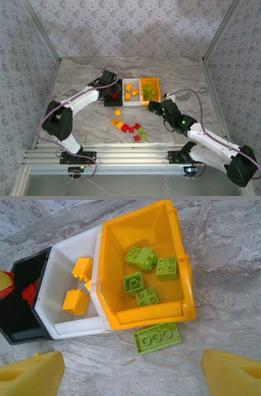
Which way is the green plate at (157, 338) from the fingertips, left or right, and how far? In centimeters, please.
Around 3.7 cm right.
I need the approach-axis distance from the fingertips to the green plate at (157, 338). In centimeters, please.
I'd say 11.3 cm.
